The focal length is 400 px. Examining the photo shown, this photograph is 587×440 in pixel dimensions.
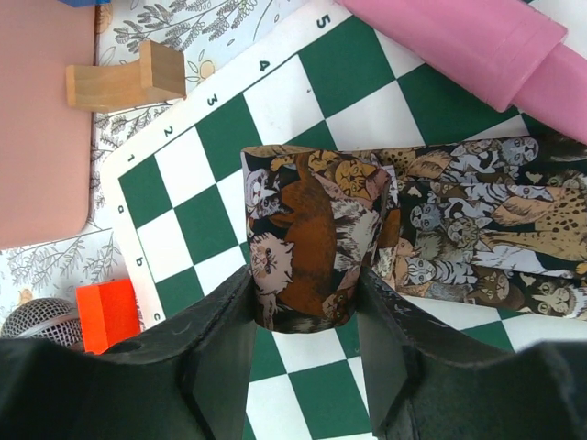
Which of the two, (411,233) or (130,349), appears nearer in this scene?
(130,349)

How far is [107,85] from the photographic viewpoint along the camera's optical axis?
24.7cm

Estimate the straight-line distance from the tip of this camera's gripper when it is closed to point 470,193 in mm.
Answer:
73

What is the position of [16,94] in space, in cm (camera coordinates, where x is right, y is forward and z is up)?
(-15.3, 22.5, 7.0)

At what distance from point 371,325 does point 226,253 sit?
135 mm

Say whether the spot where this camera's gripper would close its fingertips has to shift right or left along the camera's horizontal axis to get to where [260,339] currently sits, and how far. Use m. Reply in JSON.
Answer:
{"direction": "left", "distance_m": 0.023}

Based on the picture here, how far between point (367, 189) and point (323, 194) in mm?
18

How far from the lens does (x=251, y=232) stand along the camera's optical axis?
0.418ft

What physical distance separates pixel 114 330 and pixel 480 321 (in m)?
0.21

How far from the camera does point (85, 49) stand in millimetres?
259

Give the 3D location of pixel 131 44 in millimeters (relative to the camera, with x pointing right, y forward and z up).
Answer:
(-101, 252, 110)

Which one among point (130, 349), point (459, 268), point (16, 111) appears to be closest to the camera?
point (130, 349)

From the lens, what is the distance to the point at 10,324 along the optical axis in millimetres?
258

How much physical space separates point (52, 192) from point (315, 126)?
0.576ft

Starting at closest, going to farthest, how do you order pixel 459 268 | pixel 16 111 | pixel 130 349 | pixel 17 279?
pixel 130 349 → pixel 459 268 → pixel 16 111 → pixel 17 279

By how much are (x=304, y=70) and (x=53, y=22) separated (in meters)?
0.16

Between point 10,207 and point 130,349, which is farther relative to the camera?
point 10,207

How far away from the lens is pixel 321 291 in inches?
4.80

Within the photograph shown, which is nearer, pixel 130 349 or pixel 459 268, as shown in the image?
pixel 130 349

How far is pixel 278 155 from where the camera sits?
12.2 centimetres

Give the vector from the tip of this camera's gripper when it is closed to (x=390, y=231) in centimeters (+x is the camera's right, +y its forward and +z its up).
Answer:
(3.6, 1.8, 1.5)

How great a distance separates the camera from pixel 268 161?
123mm

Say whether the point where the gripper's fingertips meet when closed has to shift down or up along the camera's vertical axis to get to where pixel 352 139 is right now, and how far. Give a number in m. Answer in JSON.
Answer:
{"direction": "up", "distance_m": 0.057}

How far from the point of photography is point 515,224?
0.475ft

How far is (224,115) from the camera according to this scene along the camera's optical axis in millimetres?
218

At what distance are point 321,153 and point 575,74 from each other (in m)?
0.08

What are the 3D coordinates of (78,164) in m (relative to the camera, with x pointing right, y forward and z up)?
(-0.142, 0.267, 0.037)
